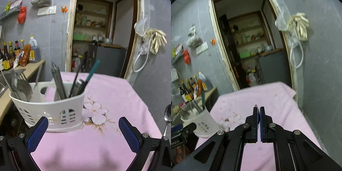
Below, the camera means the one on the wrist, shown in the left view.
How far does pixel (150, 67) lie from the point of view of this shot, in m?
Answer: 0.682 metres
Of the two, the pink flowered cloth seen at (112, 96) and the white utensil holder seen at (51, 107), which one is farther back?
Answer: the pink flowered cloth
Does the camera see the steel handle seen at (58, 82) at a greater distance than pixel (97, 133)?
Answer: no
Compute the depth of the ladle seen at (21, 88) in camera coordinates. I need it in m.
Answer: 0.154 metres
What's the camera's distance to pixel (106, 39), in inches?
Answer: 50.2 inches
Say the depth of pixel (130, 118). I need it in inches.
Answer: 10.7 inches
